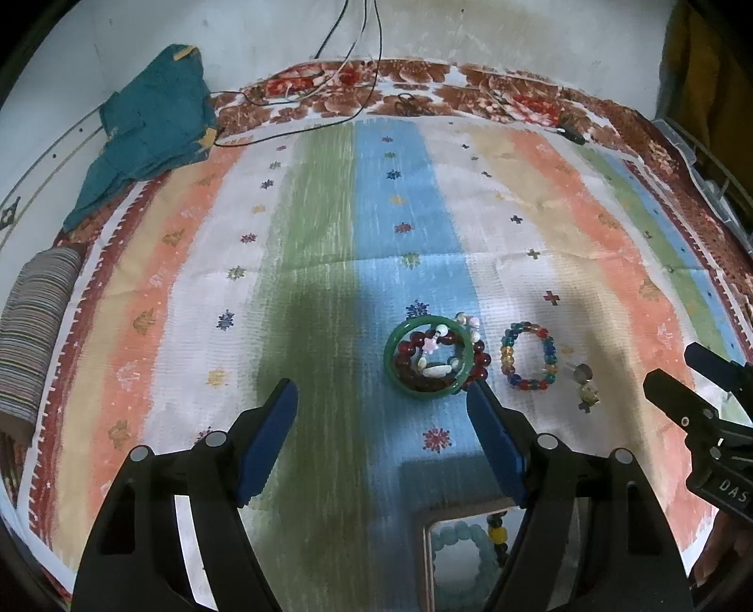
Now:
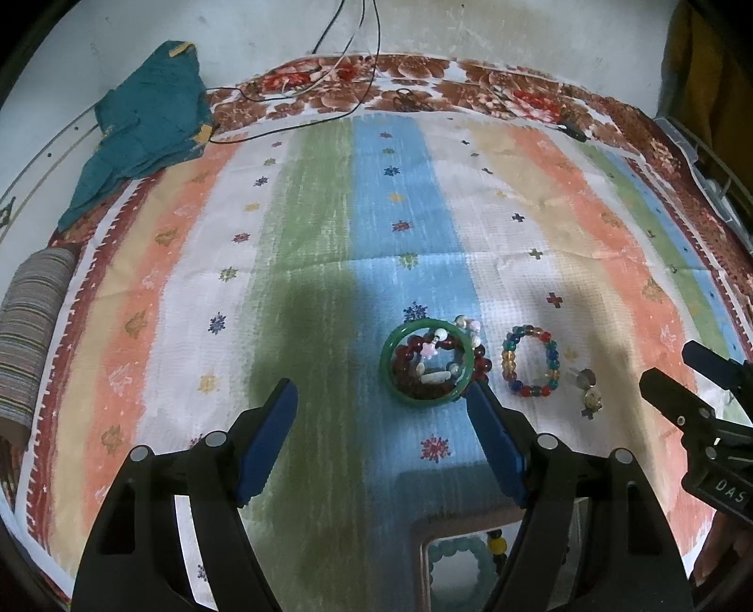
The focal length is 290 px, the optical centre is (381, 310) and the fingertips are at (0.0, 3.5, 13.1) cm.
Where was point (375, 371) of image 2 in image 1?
[378, 365]
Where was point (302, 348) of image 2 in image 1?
[308, 345]
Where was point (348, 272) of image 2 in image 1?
[352, 272]
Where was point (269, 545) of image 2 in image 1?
[275, 535]
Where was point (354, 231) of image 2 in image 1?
[357, 233]
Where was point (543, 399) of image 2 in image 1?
[541, 393]
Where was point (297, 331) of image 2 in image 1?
[302, 330]
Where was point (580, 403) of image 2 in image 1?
[577, 396]
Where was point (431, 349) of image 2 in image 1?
[433, 344]
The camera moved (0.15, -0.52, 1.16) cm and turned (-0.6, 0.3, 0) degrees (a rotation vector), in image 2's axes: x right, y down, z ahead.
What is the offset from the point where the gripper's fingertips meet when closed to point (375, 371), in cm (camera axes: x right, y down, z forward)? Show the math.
In image 1: (378, 365)
Lens distortion: small
Without the rotation = (378, 365) rotated by (0.6, -0.3, 0) degrees = (376, 362)
Parallax in y = 362 - 371 = -9 px, too small to triangulate
Depth ≈ 23.0 cm
Right of the camera = (x - centre x) * depth / focal length = (375 - 381) * 23.0 / 290 = -0.5 cm
Down from the camera = (y - centre y) * depth / focal length = (371 - 310) * 23.0 / 290 = 4.8 cm
From the fingertips = (right, down, depth) - fingertips = (-0.5, 4.8, 23.0) - (0.0, 3.5, 13.1) = (-0.5, 1.3, 9.9) cm
Between the fingers? no
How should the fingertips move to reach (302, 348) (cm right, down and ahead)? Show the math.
In image 1: (308, 345)
Lens distortion: small
Without the rotation = (308, 345) rotated by (0.6, -0.3, 0) degrees = (306, 342)
Parallax in y = 342 - 348 = -6 px, too small to triangulate
Depth ≈ 23.8 cm
Right of the camera ≈ -6.7 cm
Down from the camera ≈ 3.2 cm
From the fingertips = (right, down, depth) - fingertips = (-6.7, 3.2, 23.8) - (0.0, 3.5, 13.1) = (-6.7, -0.3, 10.7) cm
Between the fingers? no
